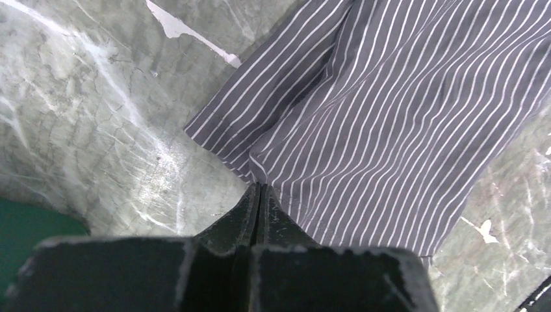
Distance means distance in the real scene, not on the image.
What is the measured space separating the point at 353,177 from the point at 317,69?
7.5 cm

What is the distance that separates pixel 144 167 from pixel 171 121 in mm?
32

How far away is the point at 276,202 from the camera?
113 millimetres

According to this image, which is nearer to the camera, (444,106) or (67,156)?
(67,156)

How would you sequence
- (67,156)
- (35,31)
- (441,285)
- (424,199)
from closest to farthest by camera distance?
1. (35,31)
2. (67,156)
3. (424,199)
4. (441,285)

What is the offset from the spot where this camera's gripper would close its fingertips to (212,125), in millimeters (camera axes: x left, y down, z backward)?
(29, -36, -8)

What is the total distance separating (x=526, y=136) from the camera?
0.22 meters

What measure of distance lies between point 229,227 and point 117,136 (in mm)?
104

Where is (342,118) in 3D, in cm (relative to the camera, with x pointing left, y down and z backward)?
(-4.1, -2.4, -17.0)

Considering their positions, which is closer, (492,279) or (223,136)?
(223,136)

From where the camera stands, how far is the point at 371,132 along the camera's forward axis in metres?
0.18

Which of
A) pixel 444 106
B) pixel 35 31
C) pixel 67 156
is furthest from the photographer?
pixel 444 106

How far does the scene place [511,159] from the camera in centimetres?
22.1

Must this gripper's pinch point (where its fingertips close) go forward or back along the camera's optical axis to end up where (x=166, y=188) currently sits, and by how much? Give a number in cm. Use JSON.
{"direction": "forward", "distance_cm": 2.0}

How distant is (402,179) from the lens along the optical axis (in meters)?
0.20

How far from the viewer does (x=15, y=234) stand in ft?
0.44

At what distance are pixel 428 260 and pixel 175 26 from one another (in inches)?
9.80

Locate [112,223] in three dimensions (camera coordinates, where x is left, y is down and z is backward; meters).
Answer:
(0.099, 0.040, -0.170)

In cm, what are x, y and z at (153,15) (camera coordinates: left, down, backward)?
(6.0, -7.0, -13.7)

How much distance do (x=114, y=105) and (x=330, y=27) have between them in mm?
123

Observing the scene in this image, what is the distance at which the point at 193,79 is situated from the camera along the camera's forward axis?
0.496 ft

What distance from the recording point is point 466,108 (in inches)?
7.02

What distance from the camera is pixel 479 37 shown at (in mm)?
167

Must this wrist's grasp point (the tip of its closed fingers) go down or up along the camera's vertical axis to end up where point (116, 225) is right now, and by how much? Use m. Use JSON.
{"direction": "down", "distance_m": 0.024}

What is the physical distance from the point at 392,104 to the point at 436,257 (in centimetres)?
15.6

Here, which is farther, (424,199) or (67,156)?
(424,199)

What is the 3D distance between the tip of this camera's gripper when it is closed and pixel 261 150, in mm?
27
